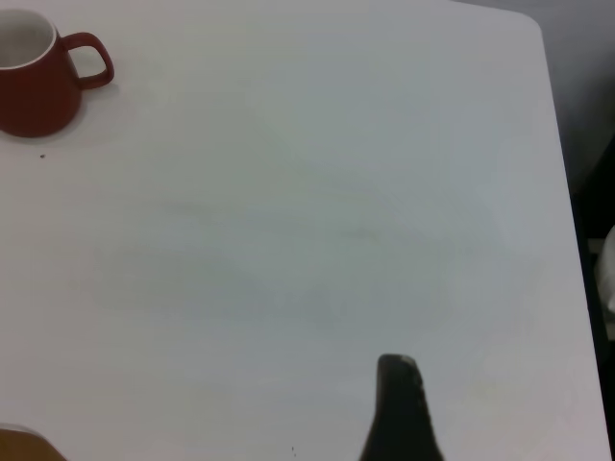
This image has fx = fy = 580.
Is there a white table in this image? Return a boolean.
True

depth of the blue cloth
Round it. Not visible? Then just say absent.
absent

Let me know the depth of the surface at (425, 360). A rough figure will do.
476 mm

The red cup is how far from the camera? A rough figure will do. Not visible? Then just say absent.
492 mm

